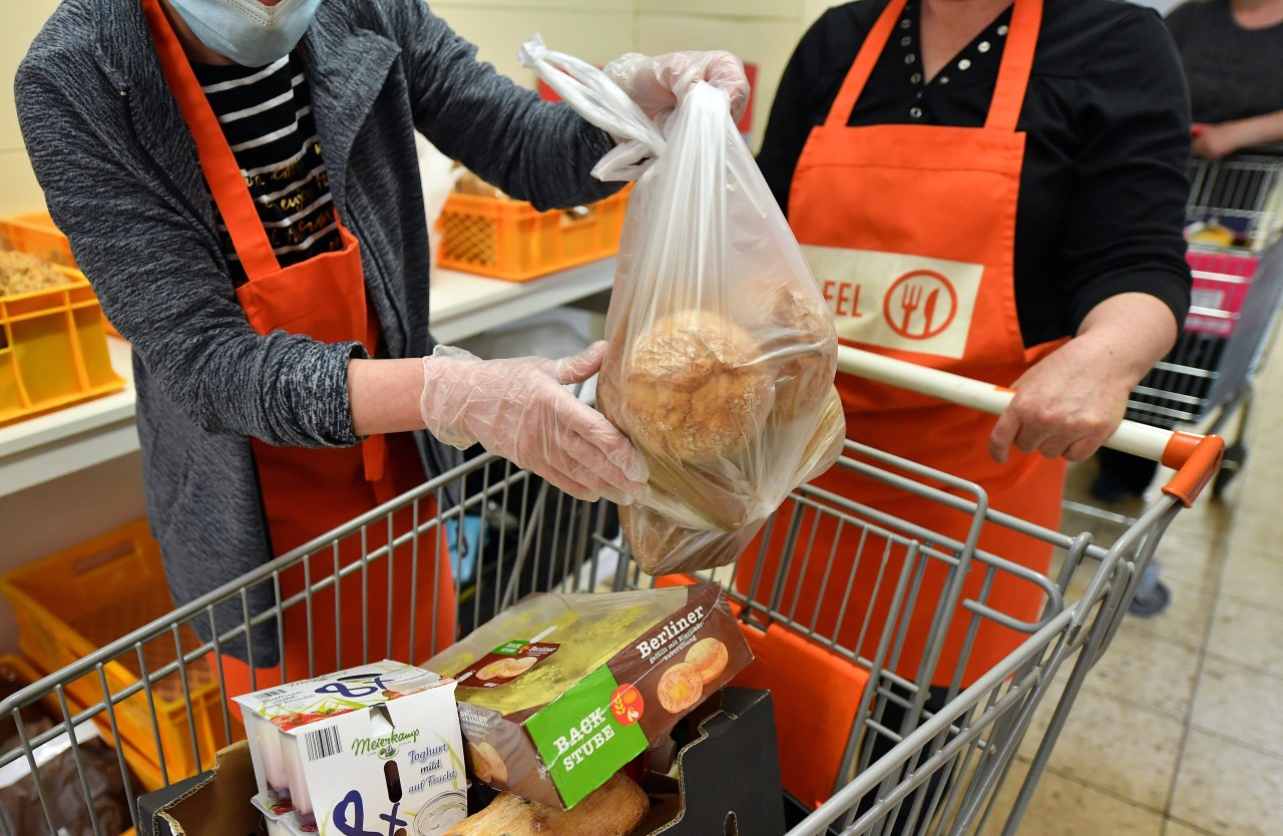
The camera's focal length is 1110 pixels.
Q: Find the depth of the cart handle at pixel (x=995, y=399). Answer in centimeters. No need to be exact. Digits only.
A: 100
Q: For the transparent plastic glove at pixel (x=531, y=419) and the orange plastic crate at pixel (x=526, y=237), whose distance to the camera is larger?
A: orange plastic crate
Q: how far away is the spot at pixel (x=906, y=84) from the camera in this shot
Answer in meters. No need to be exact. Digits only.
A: 1.23
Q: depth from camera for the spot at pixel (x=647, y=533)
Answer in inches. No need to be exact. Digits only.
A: 36
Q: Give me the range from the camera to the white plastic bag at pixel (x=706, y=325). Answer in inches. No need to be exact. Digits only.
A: 33
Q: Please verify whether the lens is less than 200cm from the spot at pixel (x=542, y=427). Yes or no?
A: Yes.
